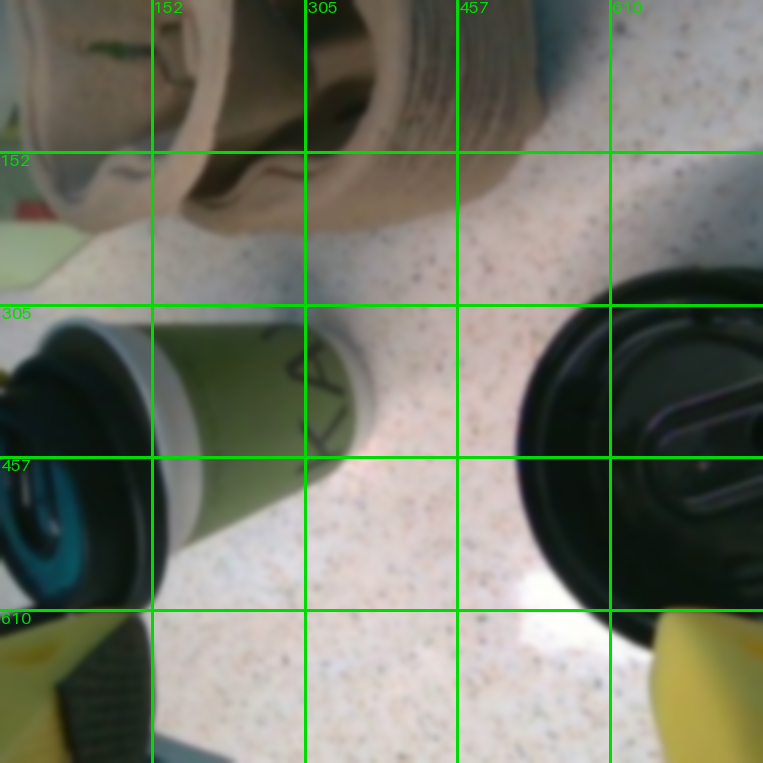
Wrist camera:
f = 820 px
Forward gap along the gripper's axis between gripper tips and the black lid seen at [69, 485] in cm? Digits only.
12.0
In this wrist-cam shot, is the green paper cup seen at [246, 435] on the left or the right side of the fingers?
left
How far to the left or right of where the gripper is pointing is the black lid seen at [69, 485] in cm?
9.1 to the left
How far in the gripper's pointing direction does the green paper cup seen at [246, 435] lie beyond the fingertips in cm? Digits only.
15.9
